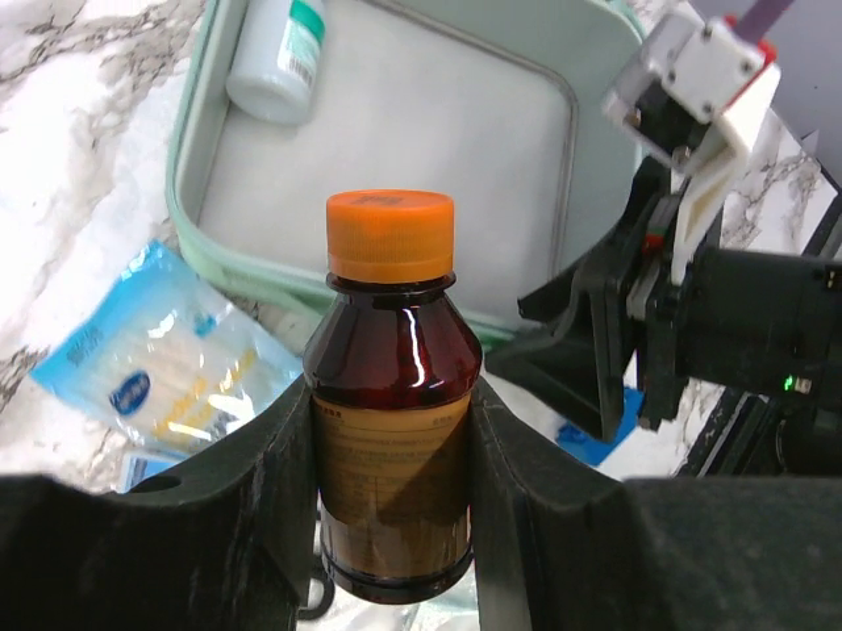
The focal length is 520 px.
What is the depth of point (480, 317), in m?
0.268
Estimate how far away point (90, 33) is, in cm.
29.0
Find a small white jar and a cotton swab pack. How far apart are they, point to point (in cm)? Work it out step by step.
Small white jar: pixel (270, 84), depth ≈ 27.6 cm
Cotton swab pack: pixel (171, 364), depth ≈ 27.3 cm
Offset across the image ≈ 16.0 cm
Depth offset = 27.6 − 27.3 = 0.3 cm
Straight-line distance = √(offset across the image² + depth offset²) = √(16.0² + 0.3²) = 16.0 cm
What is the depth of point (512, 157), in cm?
37.2
